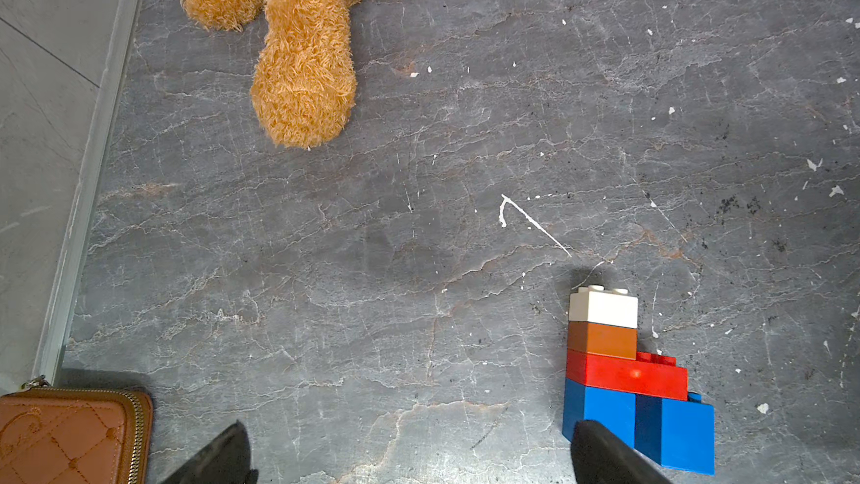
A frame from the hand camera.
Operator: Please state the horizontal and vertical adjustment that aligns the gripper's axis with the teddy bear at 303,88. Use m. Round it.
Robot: Left 0.08 m; up 0.09 m
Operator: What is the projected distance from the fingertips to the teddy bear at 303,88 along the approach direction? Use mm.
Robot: Around 189 mm
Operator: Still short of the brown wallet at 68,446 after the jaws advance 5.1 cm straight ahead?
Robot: Yes
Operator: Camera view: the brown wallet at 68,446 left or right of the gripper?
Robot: Left
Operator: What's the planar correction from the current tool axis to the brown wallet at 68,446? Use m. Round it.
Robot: Left 0.24 m; down 0.12 m
